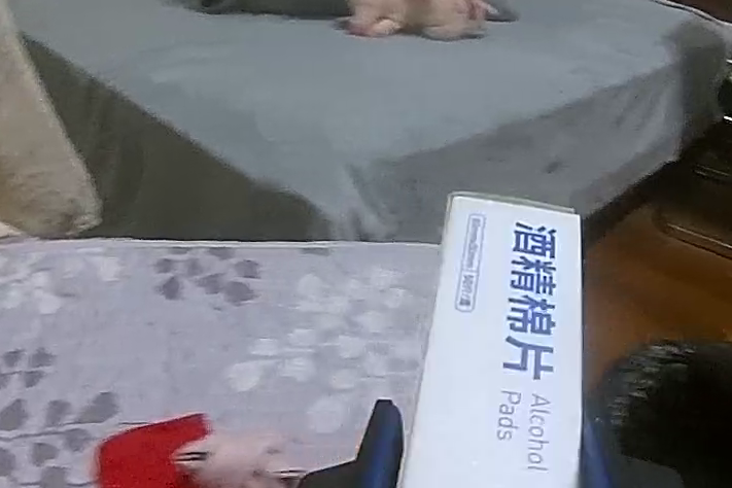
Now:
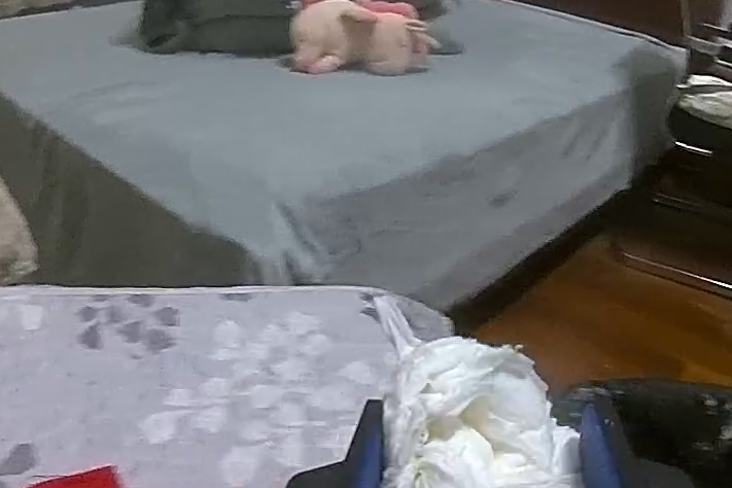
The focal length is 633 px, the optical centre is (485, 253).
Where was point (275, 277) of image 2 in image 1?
[343, 234]
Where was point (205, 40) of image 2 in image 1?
[259, 2]
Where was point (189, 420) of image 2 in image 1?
[276, 369]
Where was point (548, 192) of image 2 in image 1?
[599, 160]
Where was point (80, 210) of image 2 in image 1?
[137, 167]
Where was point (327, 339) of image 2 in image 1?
[407, 293]
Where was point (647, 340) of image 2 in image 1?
[690, 310]
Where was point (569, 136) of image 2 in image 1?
[622, 106]
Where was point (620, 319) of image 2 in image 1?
[665, 289]
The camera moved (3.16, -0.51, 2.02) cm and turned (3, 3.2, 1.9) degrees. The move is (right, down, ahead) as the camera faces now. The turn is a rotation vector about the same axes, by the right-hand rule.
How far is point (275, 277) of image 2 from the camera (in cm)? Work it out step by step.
Same point in image 1: (343, 234)
Lens distortion: too large to triangulate
Estimated depth ≈ 67.7 cm
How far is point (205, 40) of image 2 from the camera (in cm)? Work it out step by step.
Same point in image 1: (259, 2)
Lens distortion: too large to triangulate
Estimated depth ≈ 139.3 cm
